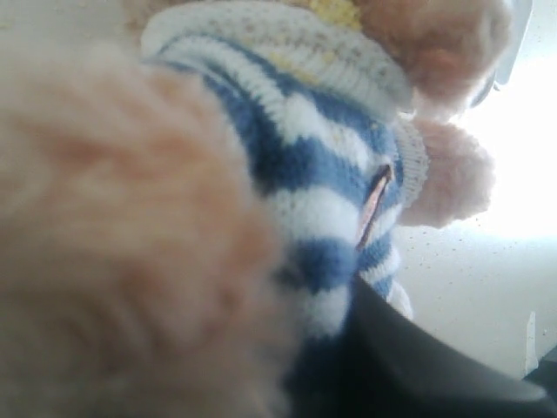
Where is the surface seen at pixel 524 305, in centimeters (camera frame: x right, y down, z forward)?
(27.8, 13.0, 48.7)

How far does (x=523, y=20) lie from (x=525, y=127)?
0.467 ft

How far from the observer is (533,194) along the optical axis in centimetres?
51.6

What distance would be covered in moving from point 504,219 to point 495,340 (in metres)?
0.13

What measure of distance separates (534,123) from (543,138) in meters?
0.03

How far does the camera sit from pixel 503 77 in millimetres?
489

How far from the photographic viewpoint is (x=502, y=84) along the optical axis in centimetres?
48.6

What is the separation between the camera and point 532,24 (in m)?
0.57

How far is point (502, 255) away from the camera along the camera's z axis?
45.6 cm

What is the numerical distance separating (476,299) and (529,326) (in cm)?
12.5

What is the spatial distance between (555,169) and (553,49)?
0.591ft

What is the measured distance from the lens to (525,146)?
1.684 feet

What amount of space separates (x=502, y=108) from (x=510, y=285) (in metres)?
0.20

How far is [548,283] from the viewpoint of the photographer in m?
0.52

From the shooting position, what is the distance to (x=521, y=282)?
482 mm

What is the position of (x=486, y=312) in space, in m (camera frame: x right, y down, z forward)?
(0.214, 0.125, 0.440)

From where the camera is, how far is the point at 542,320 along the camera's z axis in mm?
513

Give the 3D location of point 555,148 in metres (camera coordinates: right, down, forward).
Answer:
(0.373, -0.055, 0.578)
